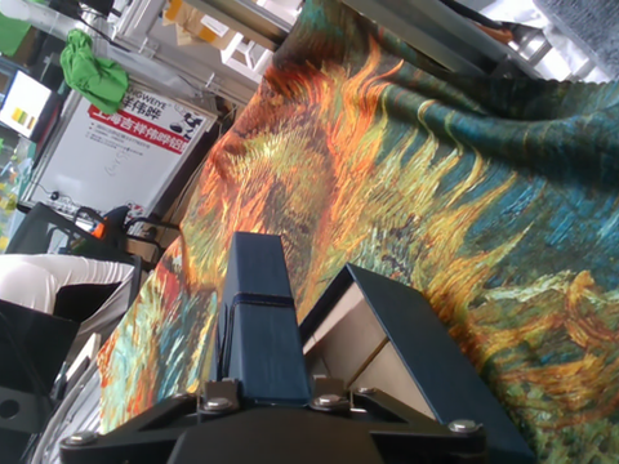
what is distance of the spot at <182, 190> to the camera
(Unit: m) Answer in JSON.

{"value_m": 3.442}

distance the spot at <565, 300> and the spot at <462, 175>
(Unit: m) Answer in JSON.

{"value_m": 0.131}

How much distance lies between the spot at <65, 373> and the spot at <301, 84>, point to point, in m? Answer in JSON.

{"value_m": 1.019}

